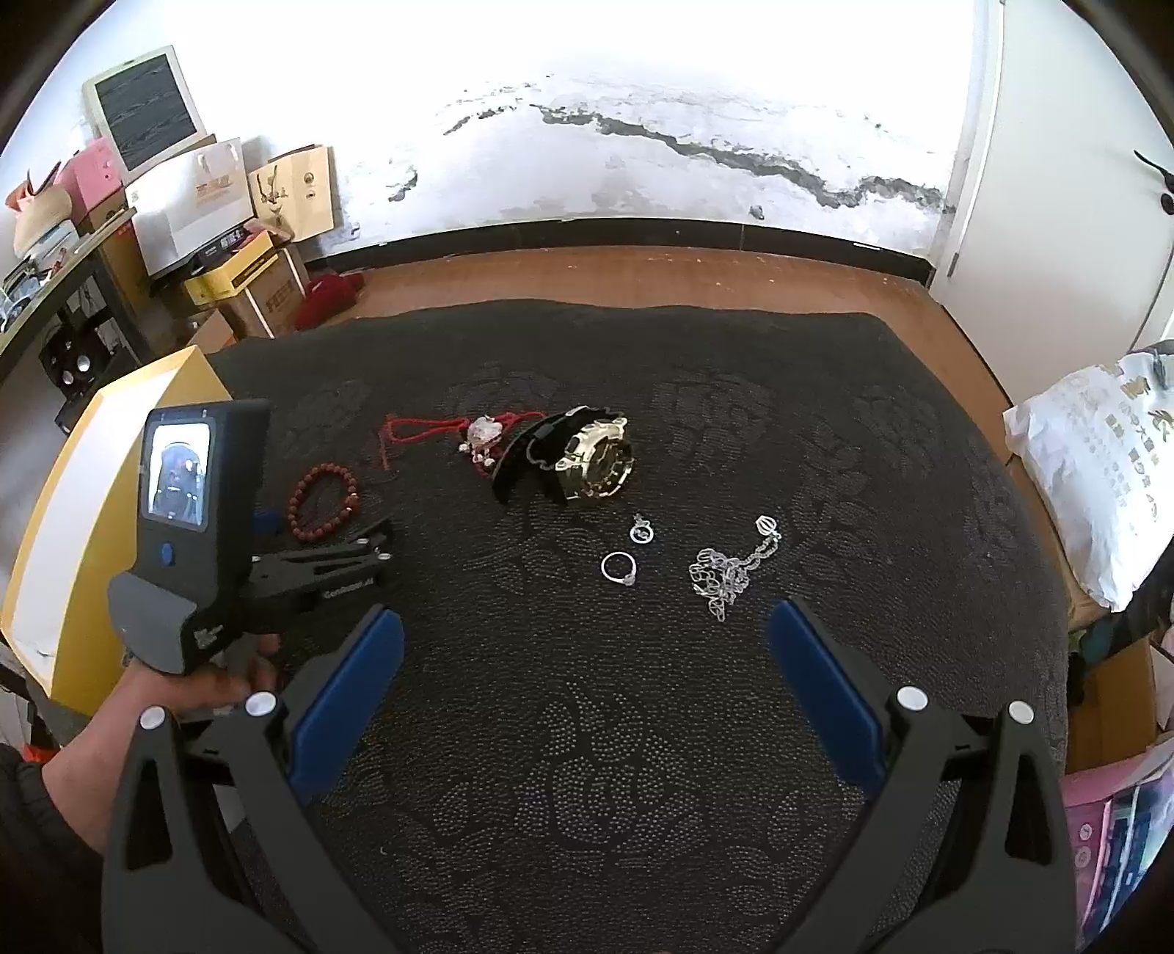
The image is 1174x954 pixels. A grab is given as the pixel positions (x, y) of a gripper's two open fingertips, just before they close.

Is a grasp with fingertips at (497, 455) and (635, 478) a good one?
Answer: Yes

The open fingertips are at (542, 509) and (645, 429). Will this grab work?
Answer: Yes

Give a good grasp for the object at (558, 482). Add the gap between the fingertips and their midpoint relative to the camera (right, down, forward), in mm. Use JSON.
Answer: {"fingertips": [[492, 459], [636, 451]], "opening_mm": 90, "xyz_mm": [-16, -16, 277]}

